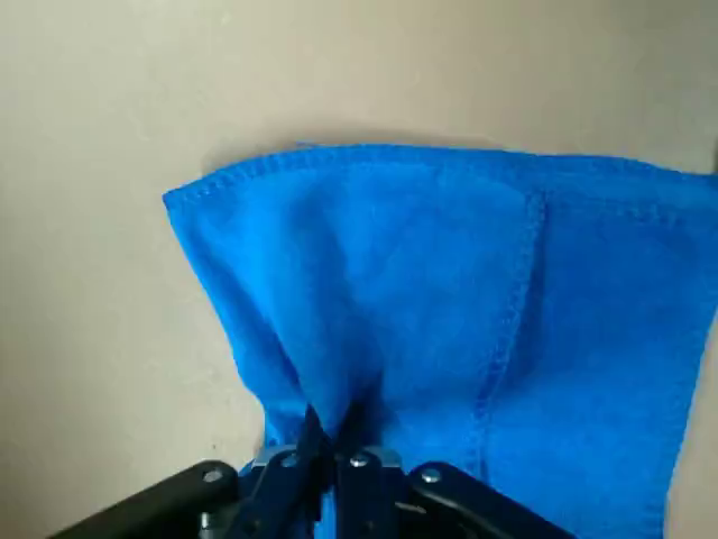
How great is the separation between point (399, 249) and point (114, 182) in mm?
111

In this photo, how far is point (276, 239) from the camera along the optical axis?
13.9 centimetres

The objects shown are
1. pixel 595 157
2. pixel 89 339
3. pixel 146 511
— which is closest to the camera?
pixel 146 511

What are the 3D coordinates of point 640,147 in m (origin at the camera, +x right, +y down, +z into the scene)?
(0.082, -0.036, 0.126)

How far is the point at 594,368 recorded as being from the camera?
0.150 meters

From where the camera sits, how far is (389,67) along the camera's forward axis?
0.135m

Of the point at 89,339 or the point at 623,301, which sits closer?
the point at 623,301

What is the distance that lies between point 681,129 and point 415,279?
0.088 metres

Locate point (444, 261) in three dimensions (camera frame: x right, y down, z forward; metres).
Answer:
(0.028, -0.003, 0.142)

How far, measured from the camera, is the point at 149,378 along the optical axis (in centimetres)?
18.0

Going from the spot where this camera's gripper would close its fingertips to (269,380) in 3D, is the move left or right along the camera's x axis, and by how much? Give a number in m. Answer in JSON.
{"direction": "left", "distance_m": 0.024}

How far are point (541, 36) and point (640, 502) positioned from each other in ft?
0.534

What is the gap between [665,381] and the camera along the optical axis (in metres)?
0.145

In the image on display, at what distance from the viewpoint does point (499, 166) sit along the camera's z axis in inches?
5.25

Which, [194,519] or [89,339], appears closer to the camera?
[194,519]

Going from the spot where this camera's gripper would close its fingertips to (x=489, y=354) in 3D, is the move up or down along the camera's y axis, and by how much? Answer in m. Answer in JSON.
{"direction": "up", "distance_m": 0.026}

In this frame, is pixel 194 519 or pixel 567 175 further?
pixel 567 175

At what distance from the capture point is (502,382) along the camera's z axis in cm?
15.2

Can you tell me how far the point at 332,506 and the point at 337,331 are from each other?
5.2 centimetres

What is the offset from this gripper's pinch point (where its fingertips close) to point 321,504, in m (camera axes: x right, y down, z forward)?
(-0.002, 0.010, -0.036)

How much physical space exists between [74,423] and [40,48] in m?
0.155

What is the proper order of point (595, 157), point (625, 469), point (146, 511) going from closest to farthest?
point (146, 511) → point (595, 157) → point (625, 469)

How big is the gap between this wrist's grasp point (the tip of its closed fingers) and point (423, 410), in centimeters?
3.2

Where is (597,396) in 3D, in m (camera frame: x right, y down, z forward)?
(0.083, 0.044, 0.151)

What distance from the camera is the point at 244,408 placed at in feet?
0.569

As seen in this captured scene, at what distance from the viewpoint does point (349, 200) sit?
139 millimetres

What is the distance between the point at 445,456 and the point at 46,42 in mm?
209
